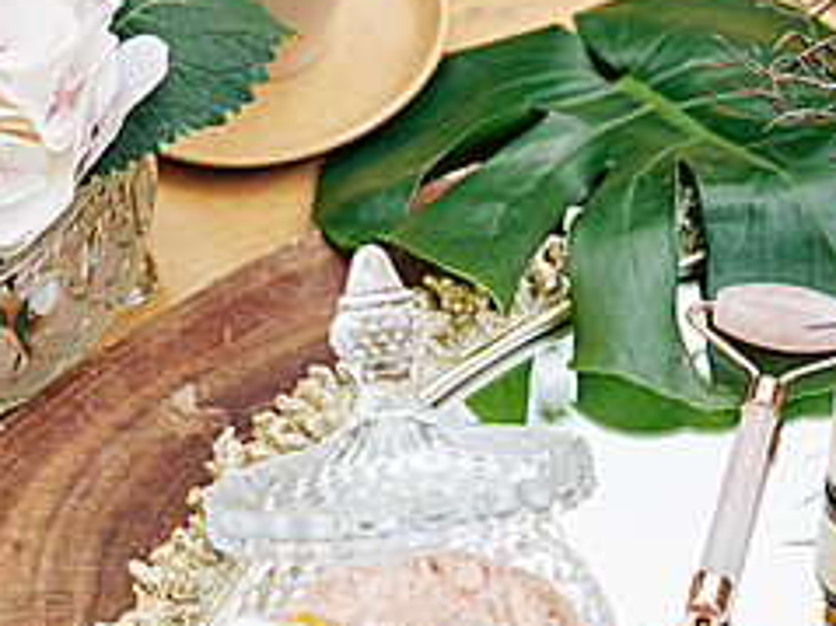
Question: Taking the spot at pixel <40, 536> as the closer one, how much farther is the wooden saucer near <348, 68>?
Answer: 5.2 inches

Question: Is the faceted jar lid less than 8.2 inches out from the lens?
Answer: No

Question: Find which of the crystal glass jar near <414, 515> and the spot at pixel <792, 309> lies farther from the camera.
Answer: The spot at pixel <792, 309>

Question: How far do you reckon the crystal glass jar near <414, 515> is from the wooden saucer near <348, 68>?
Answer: 12.2 inches

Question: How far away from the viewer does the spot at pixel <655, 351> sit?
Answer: 22.2 inches

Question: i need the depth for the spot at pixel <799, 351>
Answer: 22.1 inches

